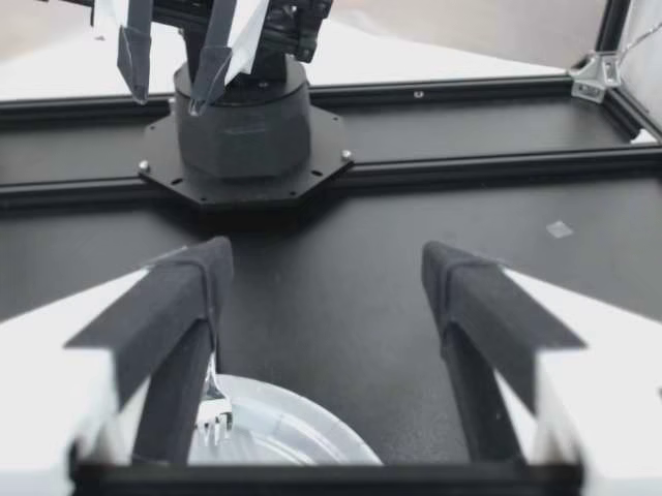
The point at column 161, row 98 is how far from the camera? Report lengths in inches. Looks like 28.4 inches.
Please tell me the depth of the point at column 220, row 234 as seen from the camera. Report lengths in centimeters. The point at column 220, row 234 sits about 55.9 centimeters away.
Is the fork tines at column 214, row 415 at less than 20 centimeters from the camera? no
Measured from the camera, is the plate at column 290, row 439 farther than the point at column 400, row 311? no
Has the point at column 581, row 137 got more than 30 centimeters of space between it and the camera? yes
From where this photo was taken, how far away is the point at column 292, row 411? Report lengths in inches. Maybe 15.6 inches.
